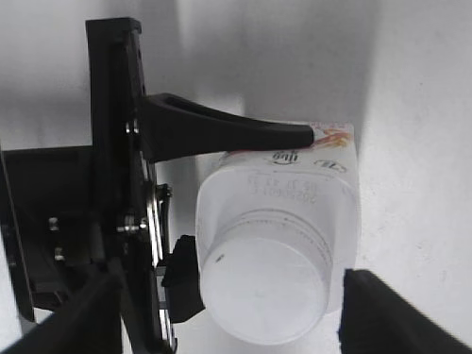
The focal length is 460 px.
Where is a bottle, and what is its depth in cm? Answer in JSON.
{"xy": [277, 211], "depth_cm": 14.1}
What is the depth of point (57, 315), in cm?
9.4
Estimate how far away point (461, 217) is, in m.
0.235
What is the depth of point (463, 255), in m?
0.242
